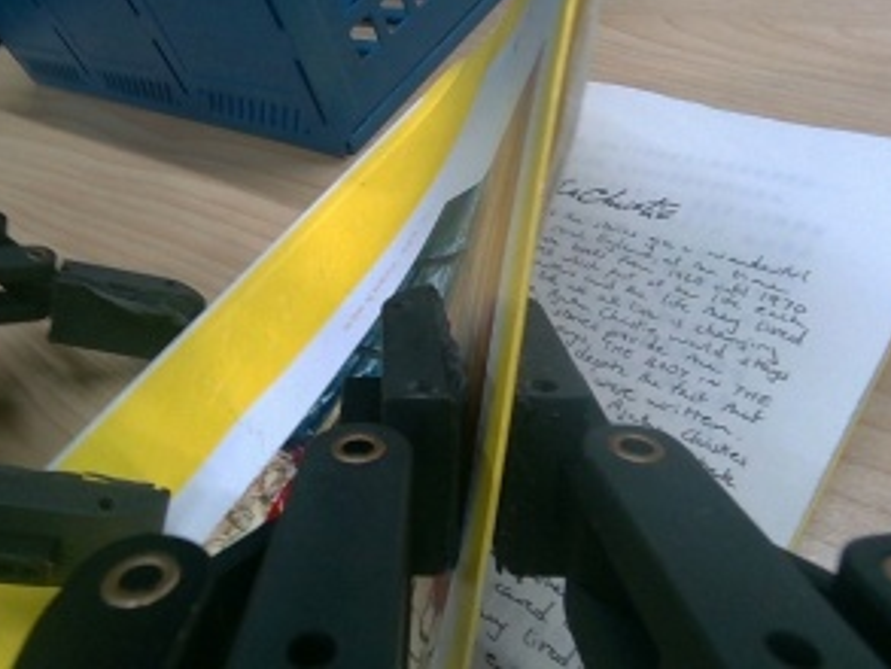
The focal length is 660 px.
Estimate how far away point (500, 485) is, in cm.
7.9
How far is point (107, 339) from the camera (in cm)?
18.7
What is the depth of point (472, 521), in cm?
8.0
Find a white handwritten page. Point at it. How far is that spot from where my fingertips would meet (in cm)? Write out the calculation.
Where the fingertips would meet: at (452, 342), depth: about 11.2 cm
White handwritten page: at (743, 235), depth: about 16.4 cm
Ahead = object depth - fingertip depth = 16.4 - 11.2 = 5.2 cm
Right of the fingertips: about 7.7 cm
Down from the fingertips: about -2.3 cm
Distance = sqrt(ahead^2 + right^2 + down^2) = sqrt(5.2^2 + 7.7^2 + (-2.3)^2) = 9.6 cm
